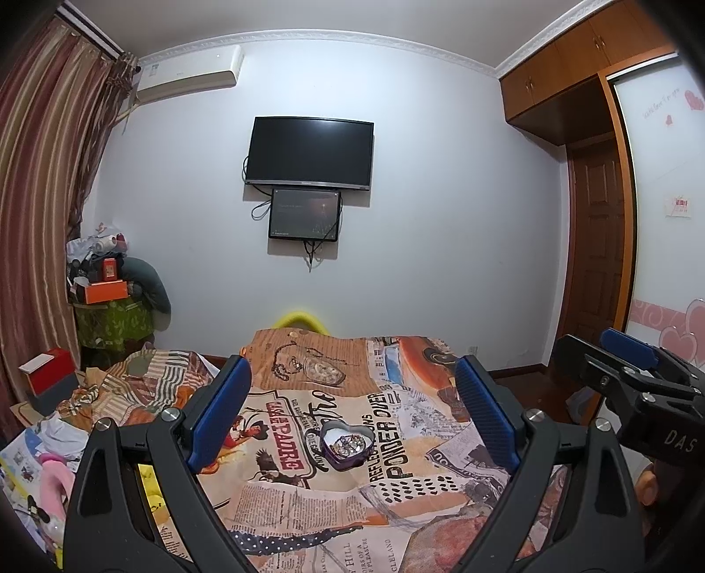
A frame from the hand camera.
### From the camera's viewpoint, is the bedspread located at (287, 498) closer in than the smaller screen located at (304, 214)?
yes

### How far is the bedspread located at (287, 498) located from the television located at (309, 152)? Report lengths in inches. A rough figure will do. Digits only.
62

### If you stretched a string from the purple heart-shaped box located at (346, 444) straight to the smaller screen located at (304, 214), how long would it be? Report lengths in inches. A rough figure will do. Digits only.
50

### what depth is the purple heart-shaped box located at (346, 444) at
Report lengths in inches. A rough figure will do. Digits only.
17

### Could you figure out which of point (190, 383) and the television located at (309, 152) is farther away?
television located at (309, 152)

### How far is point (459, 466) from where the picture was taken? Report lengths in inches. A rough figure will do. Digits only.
15

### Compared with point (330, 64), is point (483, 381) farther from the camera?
no

